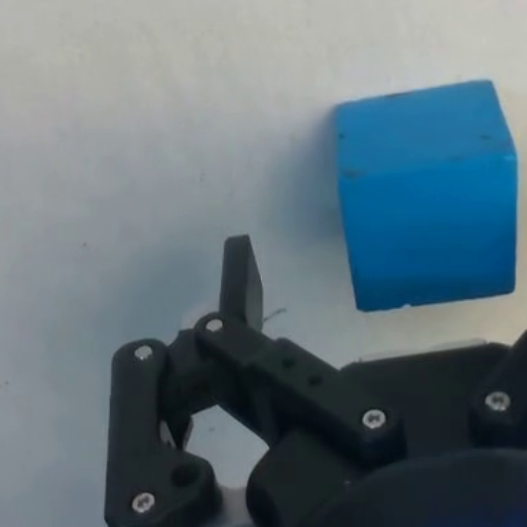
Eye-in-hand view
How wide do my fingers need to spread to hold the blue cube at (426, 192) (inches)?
2.0 inches.
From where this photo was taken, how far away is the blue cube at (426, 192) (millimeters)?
237 millimeters.
